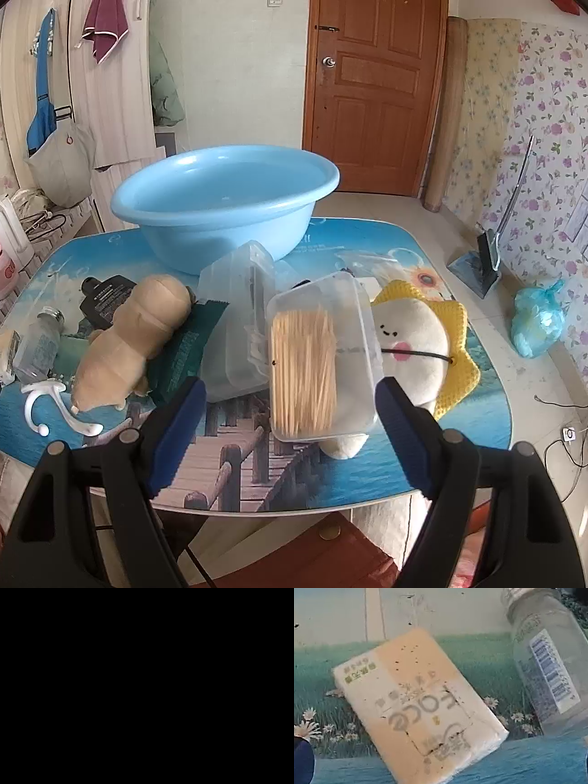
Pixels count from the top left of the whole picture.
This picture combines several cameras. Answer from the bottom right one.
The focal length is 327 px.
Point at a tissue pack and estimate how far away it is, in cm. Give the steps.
Pixel: (421, 712)
Opposite edges: (371, 739), (462, 675)
Apparent size = sqrt((462 - 371)**2 + (739 - 675)**2) = 111 px
True size ~ 4.4 cm
Distance = focal length * true size / apparent size = 327 * 4.4 / 111 = 13.0 cm
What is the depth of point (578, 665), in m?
0.133
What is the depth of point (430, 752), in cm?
11.5
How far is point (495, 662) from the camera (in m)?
0.167
